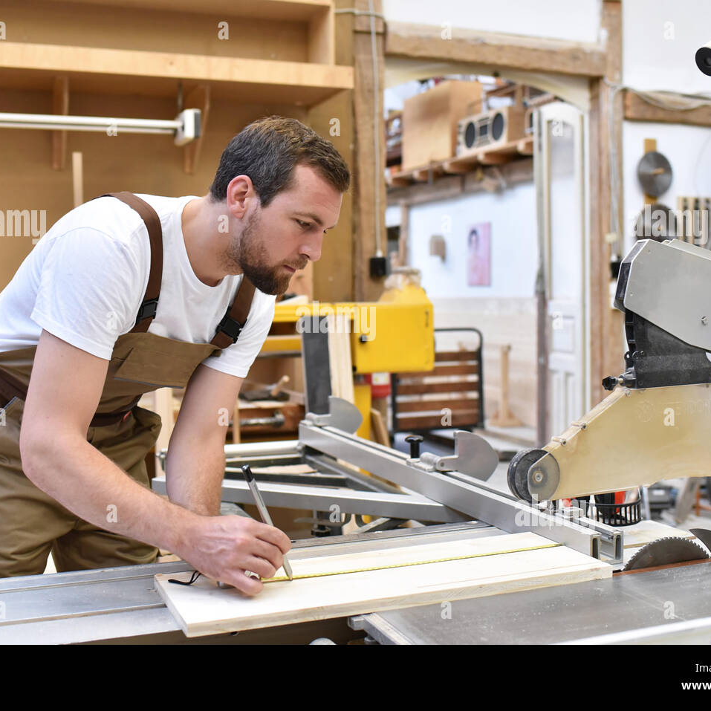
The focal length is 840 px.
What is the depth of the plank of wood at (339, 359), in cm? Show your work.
Edges: (337, 314), (343, 399)
Actual span: about 36.0 cm
Span in pixels = sqrt((343 - 337)^2 + (399 - 314)^2) = 85 px
Distance from the camera = focal length * actual span / span in pixels = 840 * 36.0 / 85 = 355.8 cm
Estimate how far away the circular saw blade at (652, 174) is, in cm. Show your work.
Edges: (654, 150), (654, 199)
Actual span: about 30.1 cm
Span in pixels = 199 - 150 = 49 px
Distance from the camera = focal length * actual span / span in pixels = 840 * 30.1 / 49 = 516.0 cm
